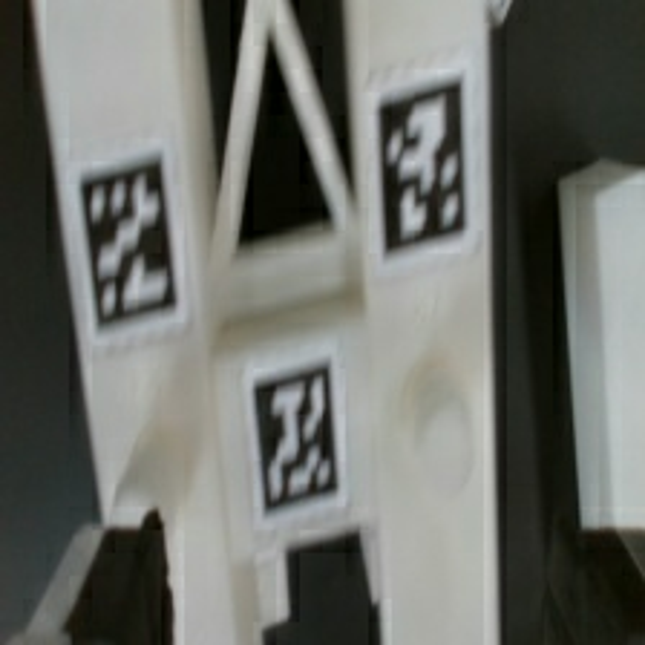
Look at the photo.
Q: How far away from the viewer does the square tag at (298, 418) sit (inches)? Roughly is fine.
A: 5 inches from the camera.
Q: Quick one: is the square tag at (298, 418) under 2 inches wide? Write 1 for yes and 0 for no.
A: 1
